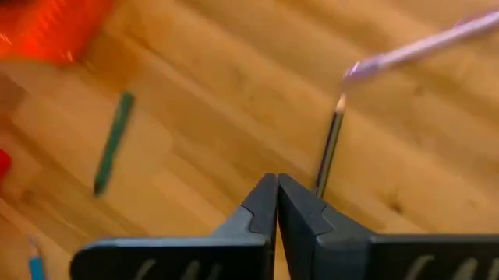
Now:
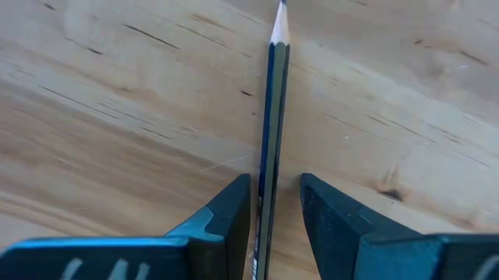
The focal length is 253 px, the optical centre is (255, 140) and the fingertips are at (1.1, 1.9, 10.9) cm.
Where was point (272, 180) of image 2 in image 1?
[325, 184]
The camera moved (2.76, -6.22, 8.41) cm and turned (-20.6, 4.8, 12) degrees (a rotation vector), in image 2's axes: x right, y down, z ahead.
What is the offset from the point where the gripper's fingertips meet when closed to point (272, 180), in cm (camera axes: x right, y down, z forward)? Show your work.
Same point in image 1: (325, 184)
Lens distortion: small
Without the rotation = (325, 184) rotated by (20.6, -4.8, -12) degrees = (301, 79)
Parallax in y = 79 - 180 = -101 px
Pixels from centre = 79 - 140 = -61 px
Depth = (focal length * move down - pixels from centre * move ahead) / parallax = (253 * (-6.22) - (-61) * 8.41) / (-101) = (-1573.66 - (-513.01)) / (-101) = -1060.65 / (-101) = 10.5 cm
Right of the camera = (x - centre x) * depth / focal length = (272 - 255) * 10.5 / 253 = 0.7 cm
Down from the camera = (y - centre y) * depth / focal length = (180 - 140) * 10.5 / 253 = 1.7 cm
From the fingertips = (right, down, depth) - fingertips = (0.7, 1.7, 10.5) - (1.1, 1.9, 10.9) = (-0.4, -0.2, -0.4) cm
Between the fingers? yes
